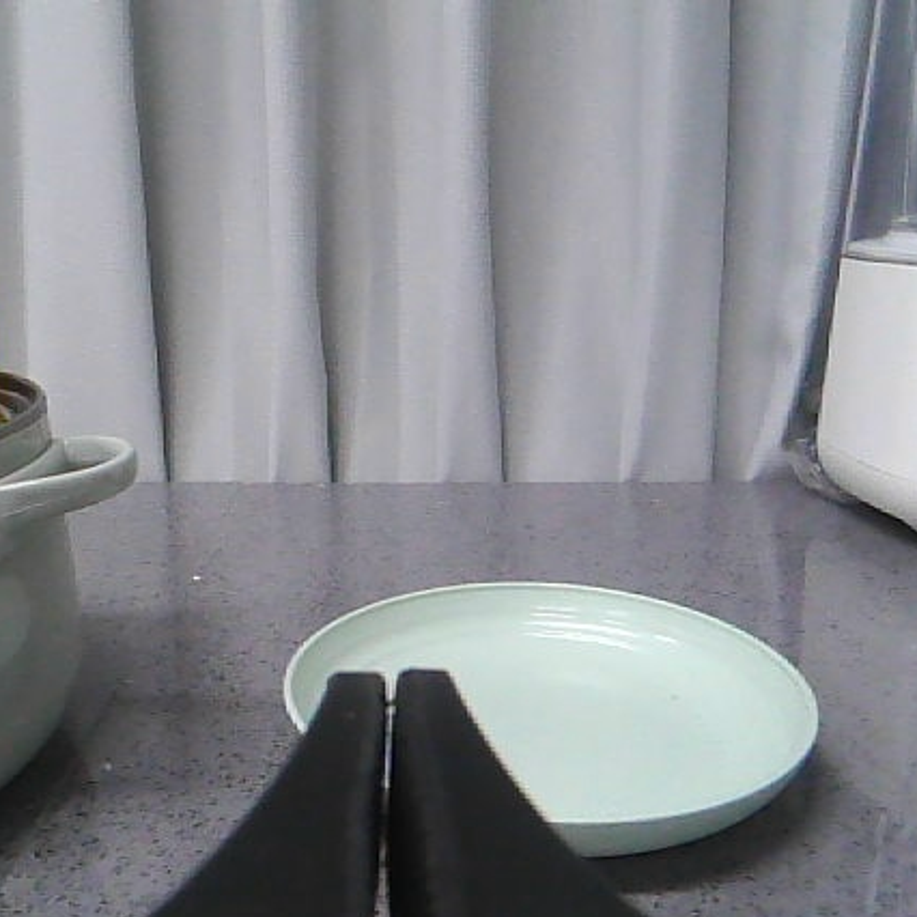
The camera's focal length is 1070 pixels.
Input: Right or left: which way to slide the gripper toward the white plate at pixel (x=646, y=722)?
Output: right
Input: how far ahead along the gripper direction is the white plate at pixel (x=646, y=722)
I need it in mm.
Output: 257 mm
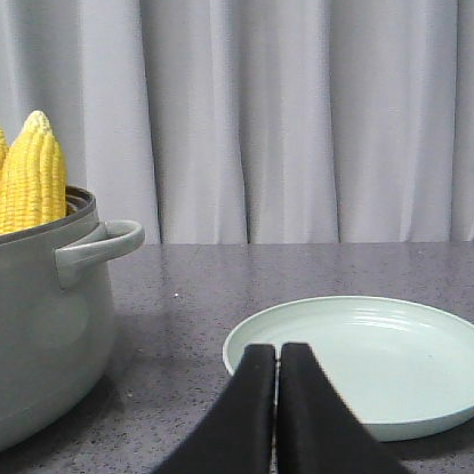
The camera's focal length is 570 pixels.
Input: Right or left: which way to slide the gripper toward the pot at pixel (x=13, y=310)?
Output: left
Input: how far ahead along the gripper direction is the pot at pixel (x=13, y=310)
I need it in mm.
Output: 177 mm
